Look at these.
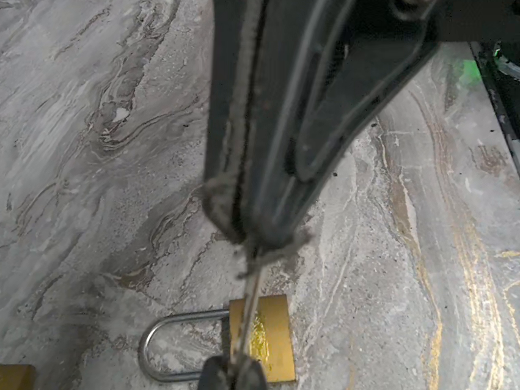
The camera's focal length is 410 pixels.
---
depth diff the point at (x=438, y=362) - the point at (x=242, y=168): 0.237 m.
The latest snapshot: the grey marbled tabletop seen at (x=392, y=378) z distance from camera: 0.303 m.
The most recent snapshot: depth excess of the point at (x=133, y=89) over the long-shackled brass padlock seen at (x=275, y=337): 0.178 m.
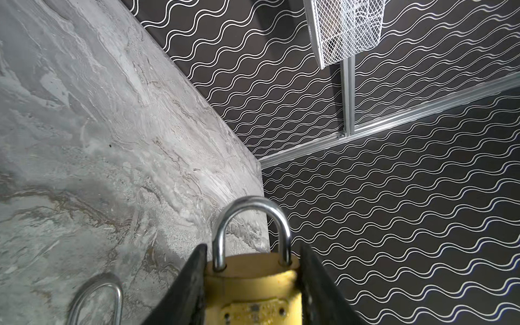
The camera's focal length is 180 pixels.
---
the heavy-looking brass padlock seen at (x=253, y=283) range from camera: 0.069 m.
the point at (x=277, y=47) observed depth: 0.475 m.
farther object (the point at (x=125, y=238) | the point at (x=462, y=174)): The point at (x=462, y=174).
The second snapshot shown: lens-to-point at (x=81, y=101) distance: 0.223 m.
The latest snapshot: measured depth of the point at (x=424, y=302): 0.465 m.
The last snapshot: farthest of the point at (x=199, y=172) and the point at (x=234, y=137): The point at (x=234, y=137).
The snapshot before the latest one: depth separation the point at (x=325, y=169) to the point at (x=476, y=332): 0.225 m.
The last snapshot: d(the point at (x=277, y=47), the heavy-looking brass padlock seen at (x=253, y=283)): 0.509 m.
